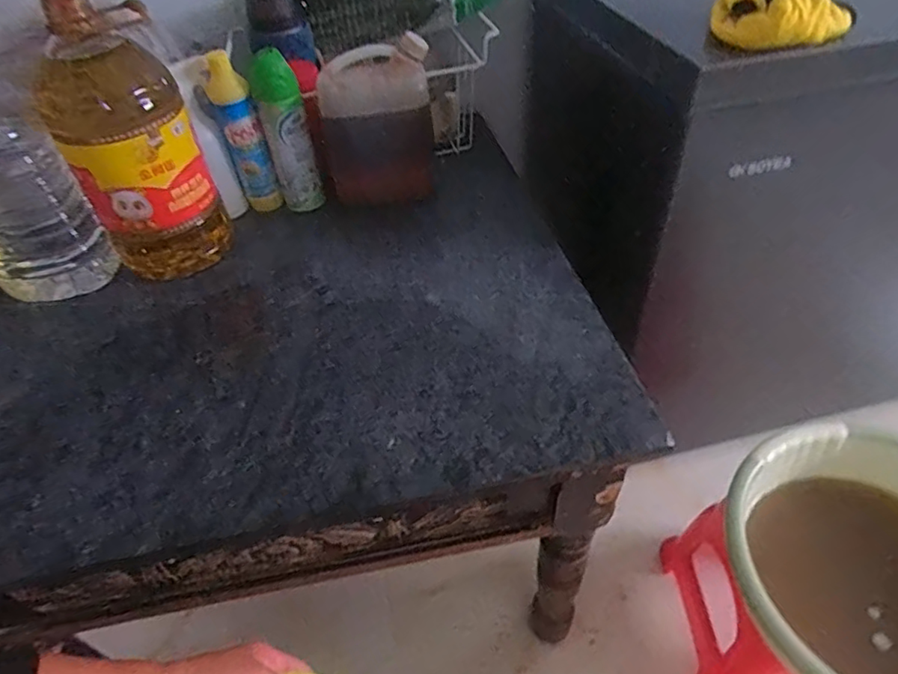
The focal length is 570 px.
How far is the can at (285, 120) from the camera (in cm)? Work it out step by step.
Edge pixels: (263, 48), (314, 210)
True size ~ 26.4 cm
Apparent size = sqrt((314 - 263)**2 + (210 - 48)**2) = 170 px
Depth = focal length * true size / apparent size = 570 * 26.4 / 170 = 88.5 cm
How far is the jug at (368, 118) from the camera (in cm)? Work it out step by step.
Edge pixels: (374, 43), (374, 205)
True size ~ 24.3 cm
Apparent size = 205 - 43 = 162 px
Depth = focal length * true size / apparent size = 570 * 24.3 / 162 = 85.5 cm
